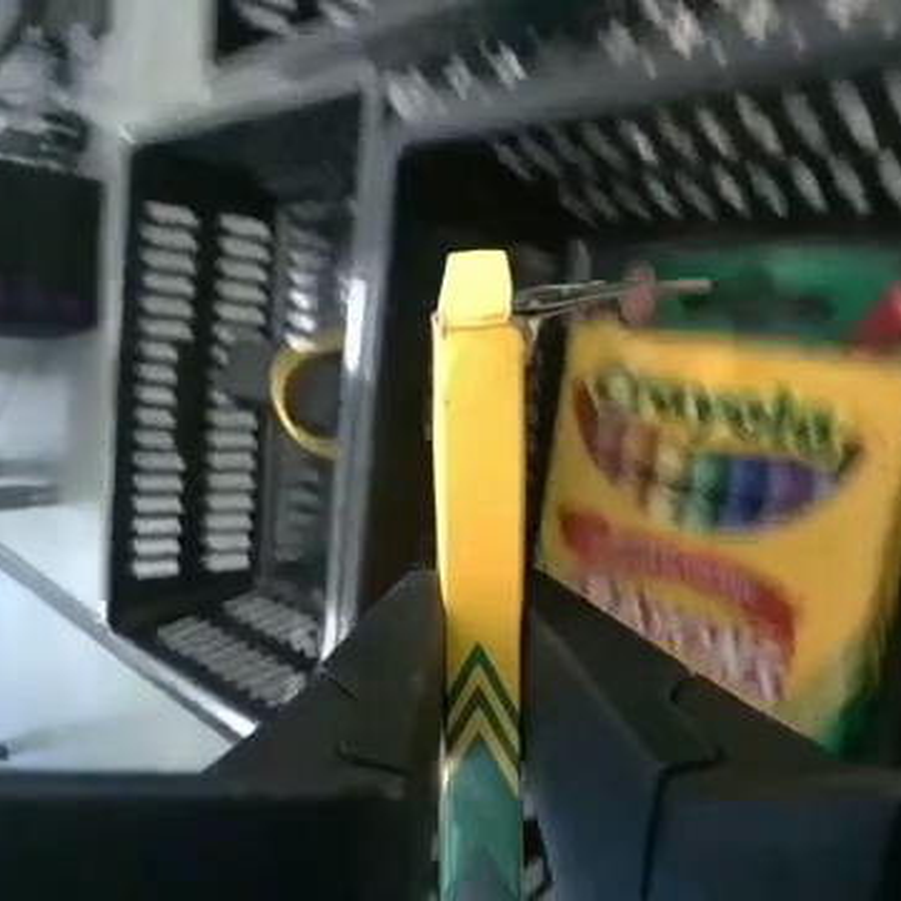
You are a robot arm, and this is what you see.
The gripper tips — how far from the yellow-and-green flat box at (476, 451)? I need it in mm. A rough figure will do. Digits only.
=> 28
